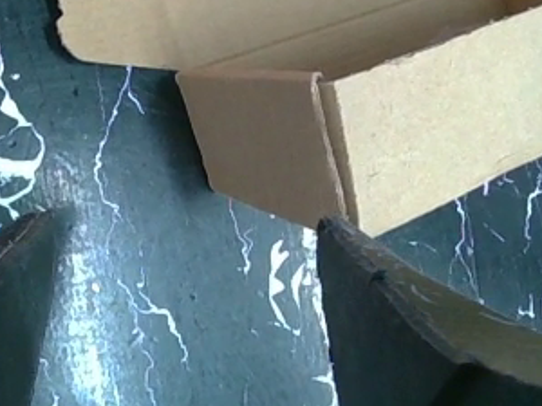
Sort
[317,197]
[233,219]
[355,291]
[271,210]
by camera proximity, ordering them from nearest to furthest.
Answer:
[355,291]
[317,197]
[271,210]
[233,219]

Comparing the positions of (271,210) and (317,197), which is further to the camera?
(271,210)

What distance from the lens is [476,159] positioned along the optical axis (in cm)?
22.4

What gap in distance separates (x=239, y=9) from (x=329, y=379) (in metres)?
0.160

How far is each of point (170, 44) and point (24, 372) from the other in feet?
0.579

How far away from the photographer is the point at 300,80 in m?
0.201

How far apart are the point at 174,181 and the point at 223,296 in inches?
1.99

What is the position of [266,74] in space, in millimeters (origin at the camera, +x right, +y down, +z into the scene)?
(-2, -40, 219)

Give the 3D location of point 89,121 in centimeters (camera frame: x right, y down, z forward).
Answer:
(-6.9, -3.1, 25.9)

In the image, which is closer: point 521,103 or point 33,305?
point 33,305

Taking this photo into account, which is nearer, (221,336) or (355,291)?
(355,291)

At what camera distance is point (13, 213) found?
24.7cm

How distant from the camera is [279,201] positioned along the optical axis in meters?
0.237

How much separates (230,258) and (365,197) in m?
0.097

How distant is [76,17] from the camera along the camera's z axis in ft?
0.837

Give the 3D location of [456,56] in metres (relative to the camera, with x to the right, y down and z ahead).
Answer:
(0.054, -0.043, 0.211)

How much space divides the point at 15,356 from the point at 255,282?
18.0 cm

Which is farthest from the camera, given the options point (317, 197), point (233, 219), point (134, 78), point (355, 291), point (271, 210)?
point (233, 219)

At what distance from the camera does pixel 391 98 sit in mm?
201

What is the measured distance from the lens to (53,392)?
0.838 ft

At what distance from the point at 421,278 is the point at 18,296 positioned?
6.6 cm

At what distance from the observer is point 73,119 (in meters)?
0.257

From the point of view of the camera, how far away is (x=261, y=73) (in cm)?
22.4
